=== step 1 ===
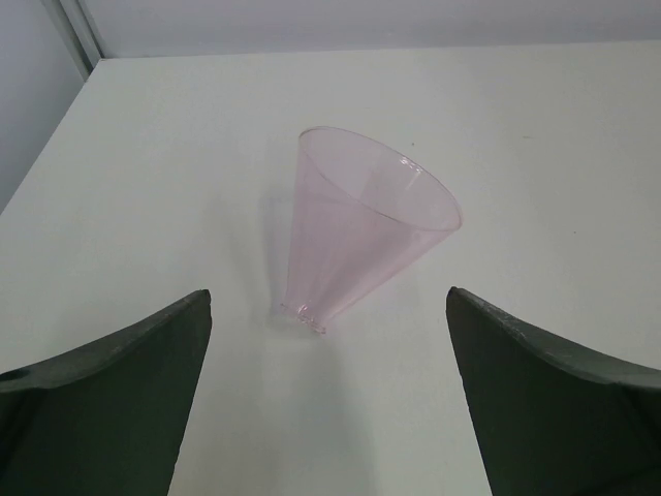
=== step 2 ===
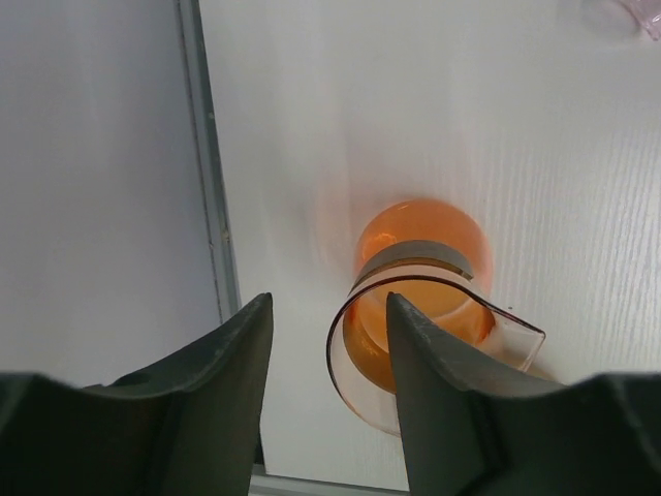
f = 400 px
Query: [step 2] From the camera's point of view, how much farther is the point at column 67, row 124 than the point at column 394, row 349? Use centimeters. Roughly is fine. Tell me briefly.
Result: 17 centimeters more distance.
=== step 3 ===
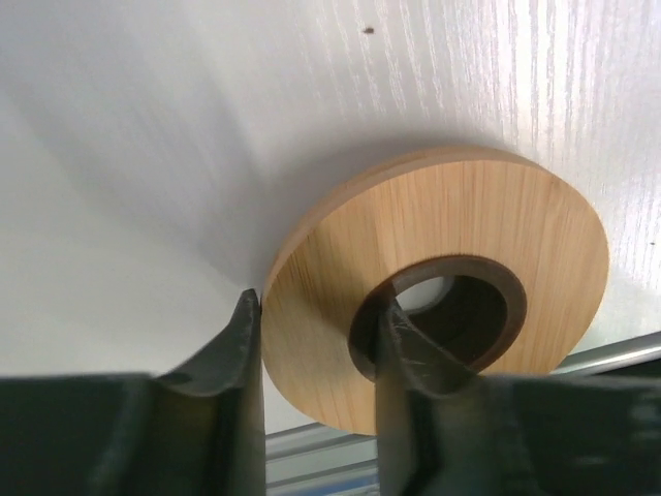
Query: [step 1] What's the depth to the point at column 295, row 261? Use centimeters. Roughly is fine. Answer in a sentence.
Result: I'd estimate 28 centimeters.
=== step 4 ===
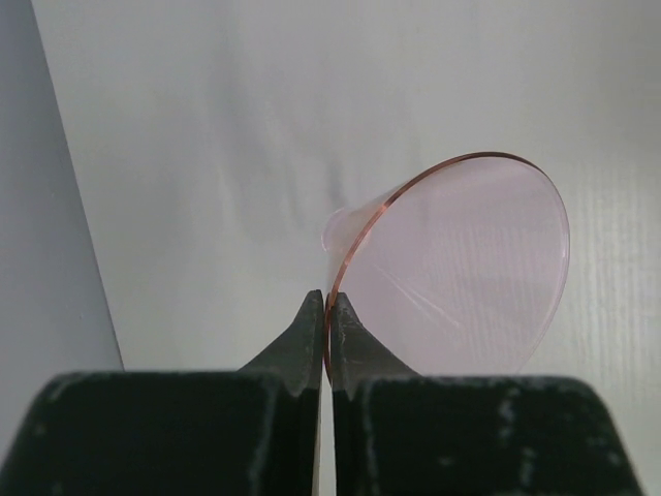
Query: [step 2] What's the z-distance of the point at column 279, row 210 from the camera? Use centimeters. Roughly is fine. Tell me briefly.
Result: Around 29 centimeters.
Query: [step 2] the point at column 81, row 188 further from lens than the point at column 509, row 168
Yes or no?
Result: yes
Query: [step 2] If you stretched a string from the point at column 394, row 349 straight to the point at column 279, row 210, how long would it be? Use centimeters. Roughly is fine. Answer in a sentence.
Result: It's about 18 centimeters.
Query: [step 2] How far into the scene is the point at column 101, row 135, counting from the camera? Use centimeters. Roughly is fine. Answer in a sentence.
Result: I'd estimate 29 centimeters.
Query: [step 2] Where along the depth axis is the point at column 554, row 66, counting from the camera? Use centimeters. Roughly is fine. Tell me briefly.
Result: Depth: 23 centimeters.
